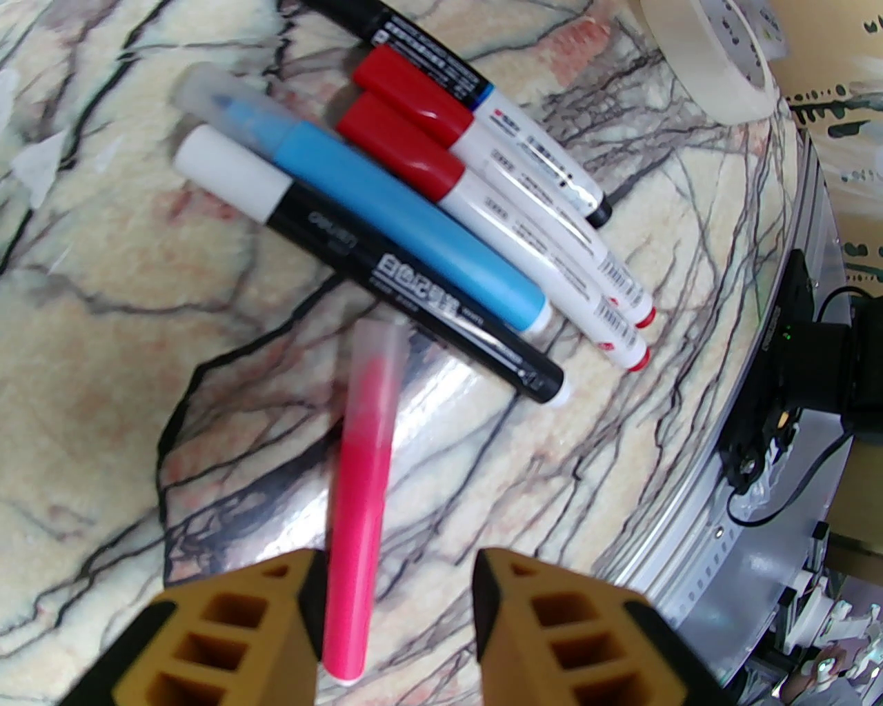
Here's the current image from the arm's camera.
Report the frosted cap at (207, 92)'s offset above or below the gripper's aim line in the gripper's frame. 95 mm up
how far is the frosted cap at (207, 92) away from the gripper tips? approximately 124 mm
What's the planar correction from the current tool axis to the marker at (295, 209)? 20 mm to the left, 60 mm up
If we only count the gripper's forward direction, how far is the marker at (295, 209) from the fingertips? approximately 56 mm
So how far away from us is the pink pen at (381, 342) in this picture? approximately 132 mm
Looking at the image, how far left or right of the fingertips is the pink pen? 2 mm to the right
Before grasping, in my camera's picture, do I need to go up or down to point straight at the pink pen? up
